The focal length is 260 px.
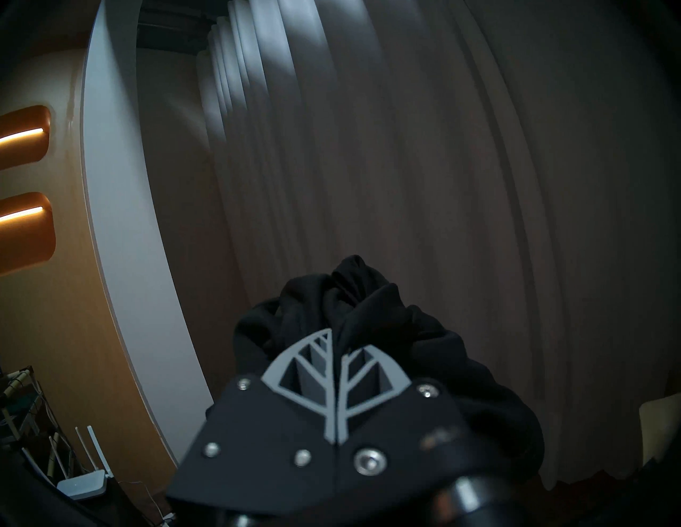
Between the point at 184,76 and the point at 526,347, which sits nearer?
the point at 526,347

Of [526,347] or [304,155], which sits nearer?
[526,347]

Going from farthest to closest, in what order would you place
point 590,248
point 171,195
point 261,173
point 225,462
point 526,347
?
point 171,195, point 261,173, point 526,347, point 590,248, point 225,462

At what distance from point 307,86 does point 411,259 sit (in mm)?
928

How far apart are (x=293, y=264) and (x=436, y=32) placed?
1214 mm

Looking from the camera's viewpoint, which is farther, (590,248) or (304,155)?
(304,155)

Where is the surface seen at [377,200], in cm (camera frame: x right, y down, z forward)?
(15.7, -24.2, 100.1)

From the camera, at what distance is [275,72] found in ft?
4.12

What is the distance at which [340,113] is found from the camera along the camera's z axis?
42.01 inches

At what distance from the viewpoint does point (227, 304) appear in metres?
1.83

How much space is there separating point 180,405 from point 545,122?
56.76 inches

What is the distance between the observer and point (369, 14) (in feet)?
2.86

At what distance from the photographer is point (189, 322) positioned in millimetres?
1647

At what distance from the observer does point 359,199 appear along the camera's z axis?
42.70 inches

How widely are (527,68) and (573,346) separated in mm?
837

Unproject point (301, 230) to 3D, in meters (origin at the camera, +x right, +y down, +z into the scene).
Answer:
(-0.189, -0.171, 1.375)

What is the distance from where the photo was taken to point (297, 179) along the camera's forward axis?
1.29m

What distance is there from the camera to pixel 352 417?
66 millimetres

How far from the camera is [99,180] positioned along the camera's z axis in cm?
70.8

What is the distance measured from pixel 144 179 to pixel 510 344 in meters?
1.37

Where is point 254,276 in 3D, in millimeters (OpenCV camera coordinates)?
(-569, 96, 1781)

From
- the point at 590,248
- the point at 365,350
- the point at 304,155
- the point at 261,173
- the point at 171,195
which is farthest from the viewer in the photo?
the point at 171,195

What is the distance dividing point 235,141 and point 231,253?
78.7 centimetres
